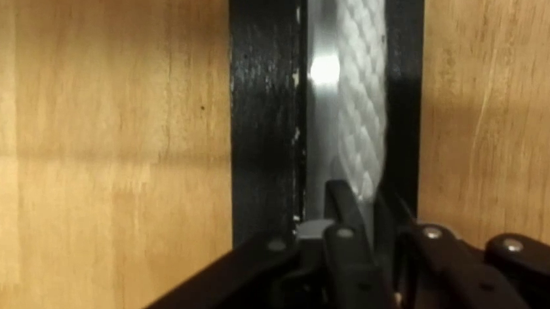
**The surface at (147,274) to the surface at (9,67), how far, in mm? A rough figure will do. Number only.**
132

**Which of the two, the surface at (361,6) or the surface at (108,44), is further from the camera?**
surface at (108,44)

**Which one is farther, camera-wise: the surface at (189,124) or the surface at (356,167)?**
surface at (189,124)

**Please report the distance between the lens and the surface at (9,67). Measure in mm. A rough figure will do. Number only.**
256

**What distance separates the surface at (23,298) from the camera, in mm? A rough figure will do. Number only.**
269

